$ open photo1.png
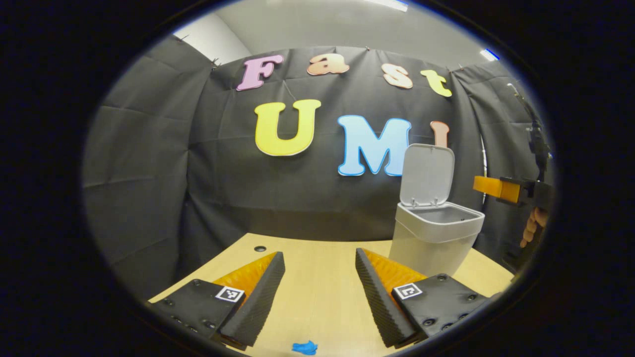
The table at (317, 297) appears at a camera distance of 25.3 cm.
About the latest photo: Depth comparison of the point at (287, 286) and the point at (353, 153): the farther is the point at (353, 153).
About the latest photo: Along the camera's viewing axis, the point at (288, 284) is 29.8 cm out.
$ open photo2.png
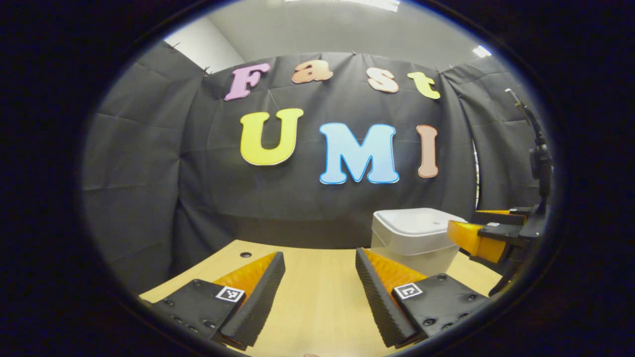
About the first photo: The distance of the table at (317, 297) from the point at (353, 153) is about 46.6 cm.
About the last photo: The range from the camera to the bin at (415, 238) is 24.3 cm.
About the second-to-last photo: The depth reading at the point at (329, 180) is 52.2 cm.
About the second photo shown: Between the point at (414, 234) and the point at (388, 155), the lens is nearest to the point at (414, 234).
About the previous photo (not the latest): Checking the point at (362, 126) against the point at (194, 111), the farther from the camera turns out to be the point at (194, 111).
